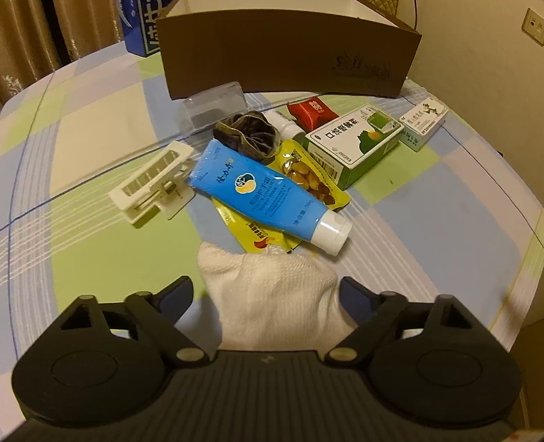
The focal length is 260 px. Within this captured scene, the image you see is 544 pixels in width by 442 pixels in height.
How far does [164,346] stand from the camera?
0.205 feet

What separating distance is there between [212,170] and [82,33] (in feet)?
4.822

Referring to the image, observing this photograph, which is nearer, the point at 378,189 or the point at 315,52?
the point at 378,189

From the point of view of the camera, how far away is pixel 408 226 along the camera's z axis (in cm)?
22.2

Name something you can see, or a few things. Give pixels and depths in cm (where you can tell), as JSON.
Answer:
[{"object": "brown cardboard box", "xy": [288, 54], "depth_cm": 27.3}, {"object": "dark hair tie", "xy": [247, 134]}, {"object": "red packet", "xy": [312, 111], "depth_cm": 26.7}, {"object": "clear case", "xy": [214, 106]}, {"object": "white clip", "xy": [155, 180], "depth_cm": 19.9}, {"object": "small white box", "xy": [424, 122], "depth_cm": 27.5}]

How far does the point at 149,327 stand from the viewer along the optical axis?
7.1 centimetres

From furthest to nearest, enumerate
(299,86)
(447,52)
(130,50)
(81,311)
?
1. (447,52)
2. (130,50)
3. (299,86)
4. (81,311)

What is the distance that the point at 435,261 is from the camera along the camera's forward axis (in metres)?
0.203

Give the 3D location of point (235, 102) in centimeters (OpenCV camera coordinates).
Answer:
(-3.2, -10.6, 21.5)

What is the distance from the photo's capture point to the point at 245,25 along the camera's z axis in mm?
231

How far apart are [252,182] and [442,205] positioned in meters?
0.202

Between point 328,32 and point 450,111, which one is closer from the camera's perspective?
point 328,32

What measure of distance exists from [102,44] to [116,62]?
3.530 ft

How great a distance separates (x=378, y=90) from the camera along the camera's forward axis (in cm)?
33.3

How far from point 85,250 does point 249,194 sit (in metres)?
0.159

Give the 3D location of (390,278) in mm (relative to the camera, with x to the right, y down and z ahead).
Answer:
(97, 47, 194)

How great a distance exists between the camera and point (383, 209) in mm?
232

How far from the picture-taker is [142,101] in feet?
0.997
